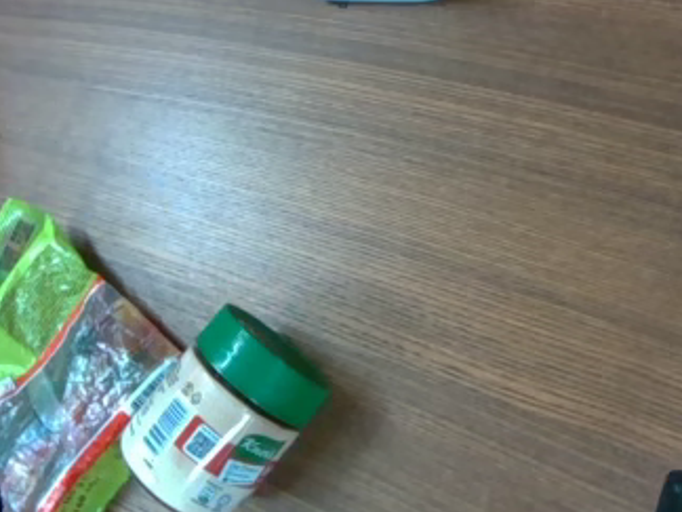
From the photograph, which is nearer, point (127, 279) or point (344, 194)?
point (344, 194)

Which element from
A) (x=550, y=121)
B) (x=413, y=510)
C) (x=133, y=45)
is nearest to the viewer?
(x=413, y=510)

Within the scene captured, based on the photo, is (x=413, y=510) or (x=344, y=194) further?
(x=344, y=194)

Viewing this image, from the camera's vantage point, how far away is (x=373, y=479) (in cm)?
33.3

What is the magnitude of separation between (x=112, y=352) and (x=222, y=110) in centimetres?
15.7

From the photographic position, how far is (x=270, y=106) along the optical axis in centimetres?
40.6

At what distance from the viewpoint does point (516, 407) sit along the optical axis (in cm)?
32.3

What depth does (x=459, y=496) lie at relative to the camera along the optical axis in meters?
0.32

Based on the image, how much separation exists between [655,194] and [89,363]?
30.6cm

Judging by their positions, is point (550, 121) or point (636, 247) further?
point (550, 121)

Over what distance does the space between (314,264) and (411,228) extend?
5.6 cm

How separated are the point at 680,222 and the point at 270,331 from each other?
0.673 ft

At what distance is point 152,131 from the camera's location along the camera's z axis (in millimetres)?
427

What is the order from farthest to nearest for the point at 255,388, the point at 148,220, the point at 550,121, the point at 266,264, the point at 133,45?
the point at 133,45 → the point at 148,220 → the point at 266,264 → the point at 550,121 → the point at 255,388

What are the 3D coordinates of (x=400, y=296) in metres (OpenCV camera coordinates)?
(0.031, 0.021, 0.353)

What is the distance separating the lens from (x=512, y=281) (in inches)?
13.33

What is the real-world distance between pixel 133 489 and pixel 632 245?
286 mm

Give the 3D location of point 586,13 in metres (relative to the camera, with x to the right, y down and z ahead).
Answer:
(0.130, -0.129, 0.364)

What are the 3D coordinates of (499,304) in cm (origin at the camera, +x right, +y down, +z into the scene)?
(7.8, 2.4, 33.7)

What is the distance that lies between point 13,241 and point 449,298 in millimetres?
267

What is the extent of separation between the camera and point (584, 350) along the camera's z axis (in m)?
0.32

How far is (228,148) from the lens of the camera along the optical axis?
0.41 meters

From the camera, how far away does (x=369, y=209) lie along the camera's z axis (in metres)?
0.37
